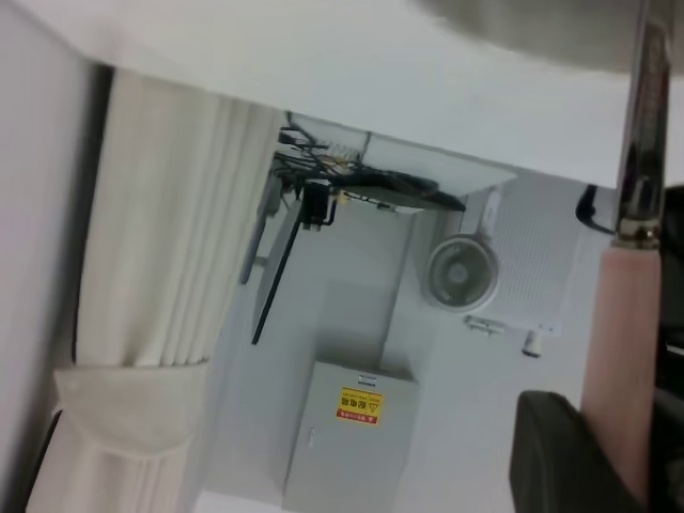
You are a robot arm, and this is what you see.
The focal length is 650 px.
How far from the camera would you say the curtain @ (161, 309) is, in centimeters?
74.3
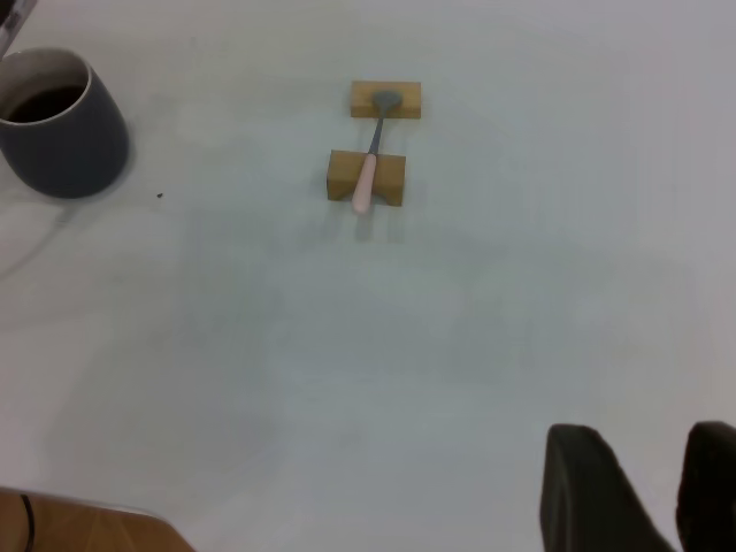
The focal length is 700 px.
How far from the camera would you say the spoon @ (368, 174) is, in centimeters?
53.5
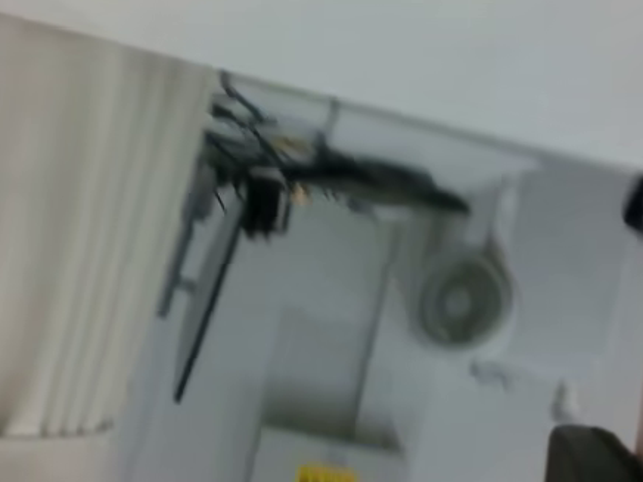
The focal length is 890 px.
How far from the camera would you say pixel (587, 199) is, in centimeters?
296.7
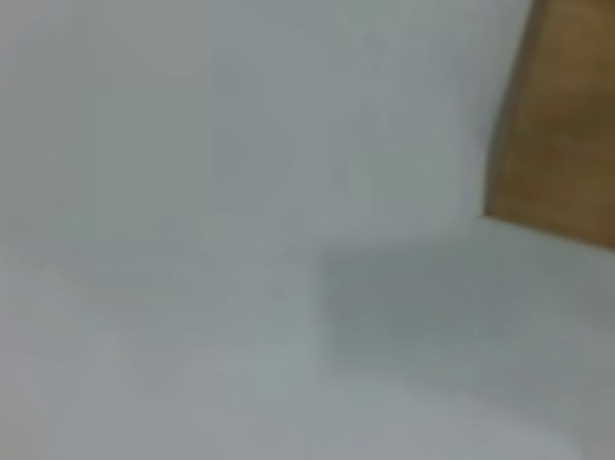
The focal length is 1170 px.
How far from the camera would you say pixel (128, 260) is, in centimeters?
19.8
